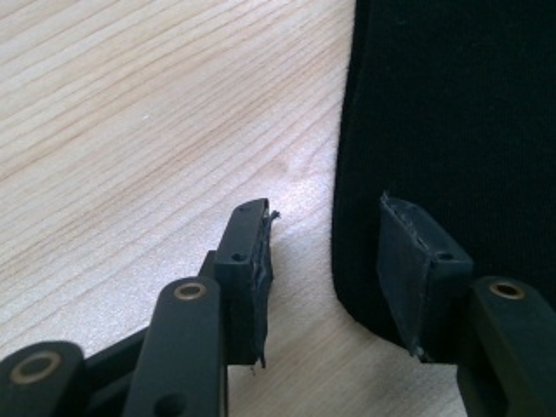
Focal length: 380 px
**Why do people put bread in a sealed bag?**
It keeps the bread from drying out and going stale too quickly.

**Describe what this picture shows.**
A dark gripper with two open jaws is over a pale wood-grain surface, with a piece of black fabric on the right.

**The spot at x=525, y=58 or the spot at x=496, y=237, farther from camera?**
The spot at x=525, y=58.

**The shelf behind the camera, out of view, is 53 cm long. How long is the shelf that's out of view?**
53 cm

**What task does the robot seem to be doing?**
Possibly grasping the edge of some cloth

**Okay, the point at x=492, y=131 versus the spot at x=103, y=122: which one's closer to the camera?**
The point at x=492, y=131.

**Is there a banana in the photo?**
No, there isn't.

